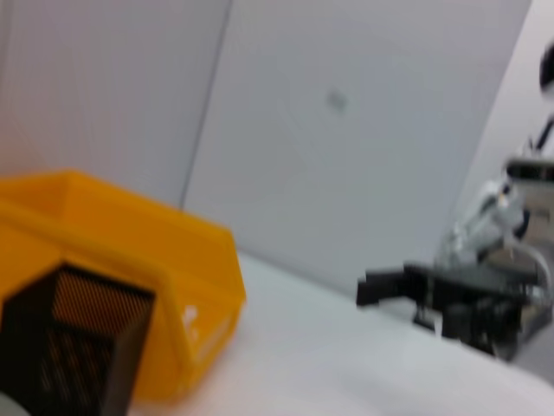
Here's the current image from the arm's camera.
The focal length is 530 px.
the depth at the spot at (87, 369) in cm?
31 cm
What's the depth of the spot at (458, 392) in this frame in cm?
60 cm
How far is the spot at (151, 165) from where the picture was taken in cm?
74 cm
